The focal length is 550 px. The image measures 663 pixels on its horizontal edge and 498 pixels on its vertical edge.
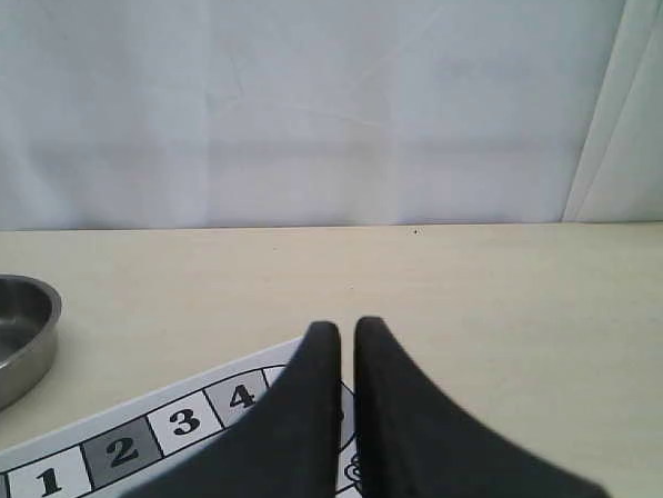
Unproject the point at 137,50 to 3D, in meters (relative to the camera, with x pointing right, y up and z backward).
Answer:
(-0.226, 0.230, -0.631)

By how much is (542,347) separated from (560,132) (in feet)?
1.055

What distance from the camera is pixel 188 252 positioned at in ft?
2.184

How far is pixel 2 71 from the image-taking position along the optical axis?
2.087 feet

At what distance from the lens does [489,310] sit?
1.813 feet

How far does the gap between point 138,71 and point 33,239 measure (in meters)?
0.254

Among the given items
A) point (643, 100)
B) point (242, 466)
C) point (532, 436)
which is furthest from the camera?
point (643, 100)

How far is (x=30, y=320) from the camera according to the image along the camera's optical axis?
516 mm

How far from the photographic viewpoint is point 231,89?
655 millimetres

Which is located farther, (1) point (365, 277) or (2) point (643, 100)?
(2) point (643, 100)

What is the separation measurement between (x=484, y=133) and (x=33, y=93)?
21.69 inches

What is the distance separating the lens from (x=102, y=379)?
46.0 centimetres

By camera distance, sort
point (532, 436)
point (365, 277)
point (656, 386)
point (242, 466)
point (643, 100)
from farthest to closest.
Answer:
point (643, 100) > point (365, 277) > point (656, 386) > point (532, 436) > point (242, 466)

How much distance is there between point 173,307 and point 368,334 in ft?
1.582

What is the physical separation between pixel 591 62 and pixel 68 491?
68.0cm

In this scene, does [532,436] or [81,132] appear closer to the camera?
[532,436]

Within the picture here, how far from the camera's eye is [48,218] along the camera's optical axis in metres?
0.722

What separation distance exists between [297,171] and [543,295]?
1.083 feet

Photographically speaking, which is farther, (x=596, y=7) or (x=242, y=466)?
(x=596, y=7)

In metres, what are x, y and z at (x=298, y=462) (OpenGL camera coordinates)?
(-0.004, -0.024, -0.064)

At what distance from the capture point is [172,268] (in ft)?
2.071

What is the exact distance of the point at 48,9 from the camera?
60.8cm

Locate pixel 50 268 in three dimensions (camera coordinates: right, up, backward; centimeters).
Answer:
(-32.2, -2.2, -63.0)
